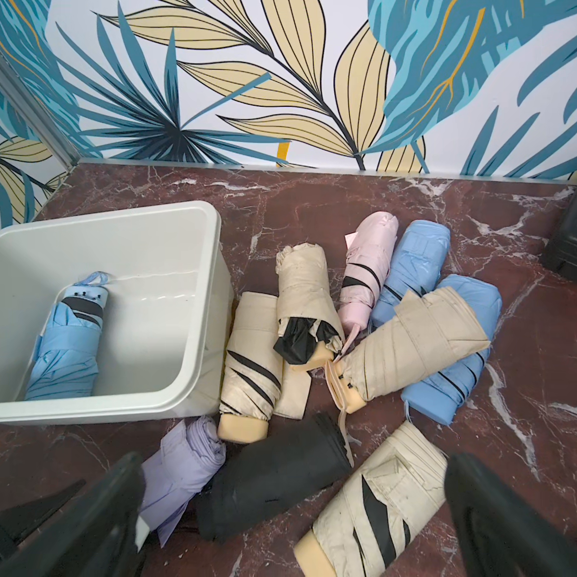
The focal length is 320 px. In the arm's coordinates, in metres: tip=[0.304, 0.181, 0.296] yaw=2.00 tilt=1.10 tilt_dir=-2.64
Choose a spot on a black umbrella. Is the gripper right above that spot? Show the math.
Black umbrella: pixel (272, 479)
Going straight down, the gripper lands at: (335, 516)
Gap right in the picture ≈ -0.057 m
Gap up in the picture ≈ 0.026 m
Picture right, in the arm's axes = (cos(yaw), sin(yaw)) = (cos(2.00), sin(2.00)) = (-0.416, 0.909)
Picture up, in the arm's axes = (-sin(yaw), cos(yaw)) = (-0.909, -0.416)
Move = gap right × picture right + gap up × picture up = -0.057 × (-0.416, 0.909) + 0.026 × (-0.909, -0.416) = (0.000, -0.063) m
New position = tip + move = (0.304, 0.181) + (0.000, -0.063) = (0.304, 0.118) m
Length of the move = √(0.000² + (-0.063)²) = 0.063 m
Lined up (within 0.02 m)? 0.063 ≥ 0.02, so no
